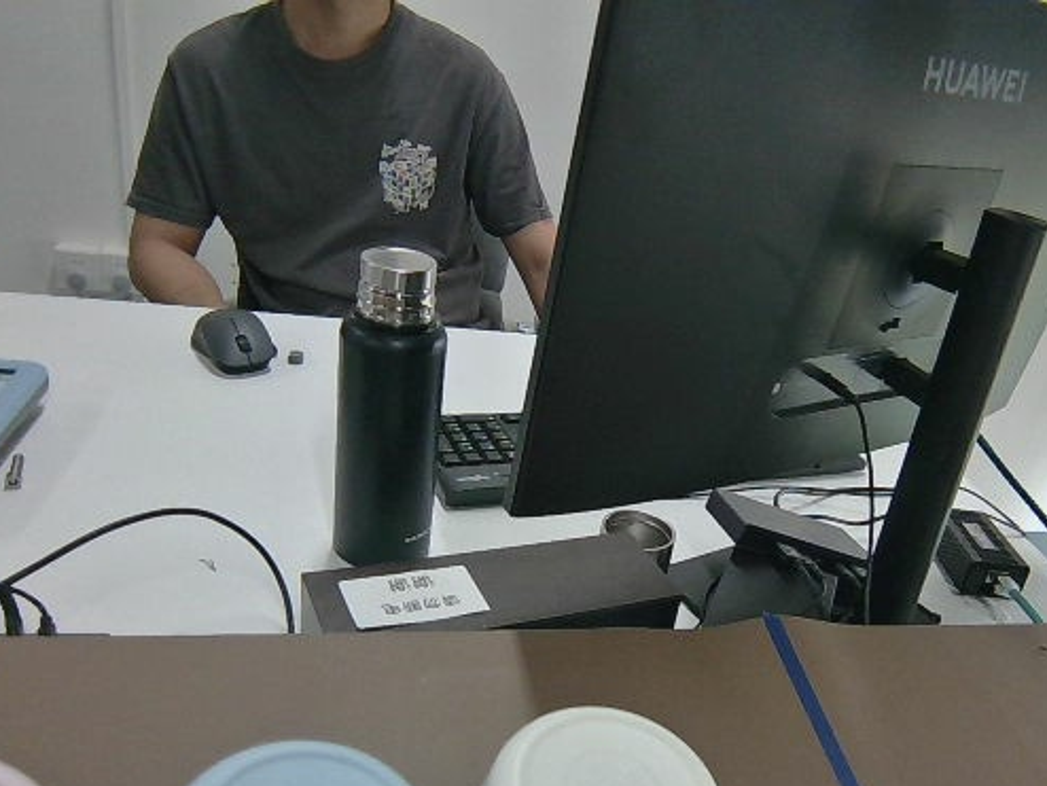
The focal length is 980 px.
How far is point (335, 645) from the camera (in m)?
0.491
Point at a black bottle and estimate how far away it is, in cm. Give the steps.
Location: (391, 369)
Edges: (338, 403), (437, 411)
Size in pixels = sqrt((437 - 338)^2 + (411 - 403)^2) = 99 px
Physical size ≈ 6.5 cm
Distance = focal length * physical size / size in pixels = 980 * 6.5 / 99 = 64.3 cm
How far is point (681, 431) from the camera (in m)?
0.595
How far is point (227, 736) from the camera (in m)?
0.429
